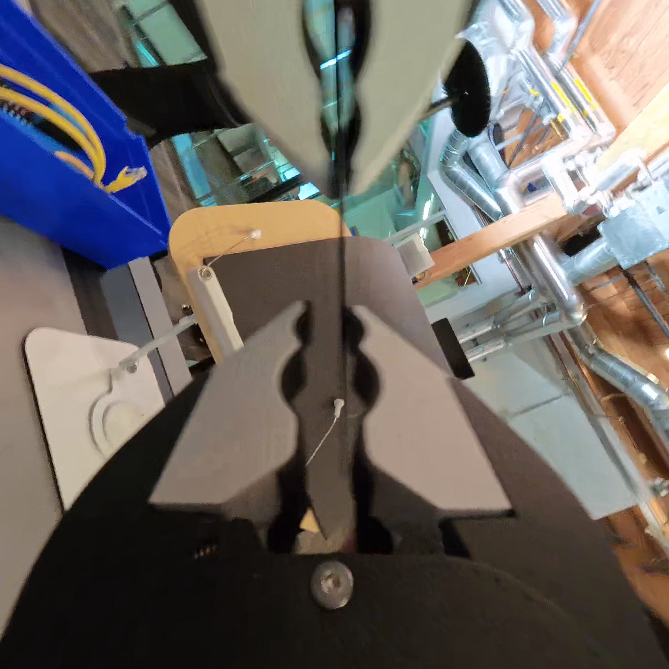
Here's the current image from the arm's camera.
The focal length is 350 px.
Tell me the distance between the camera and the spot at pixel (637, 524). (Unit: meters)
=> About 4.92 m
Please estimate how far the spot at pixel (178, 232) lies from the spot at pixel (492, 6). (Unit: meters)
=> About 3.55 m
Estimate the camera's range to the spot at pixel (598, 443). (Unit: meters)
=> About 4.06 m
In this picture, how far from the camera is the spot at pixel (492, 6)? (Unit: meters)
=> About 2.68 m
0.06 m: is the spot at pixel (388, 348) farther than that from the camera? True or false?
=> True
In this picture, how far from the camera is the spot at pixel (179, 35)? (Unit: meters)
=> About 4.21 m
Range to the spot at pixel (178, 232)? (Unit: meters)
=> About 0.33 m
What distance separates the spot at pixel (388, 348) from the spot at pixel (598, 443)? (Unit: meters)
=> About 5.11 m
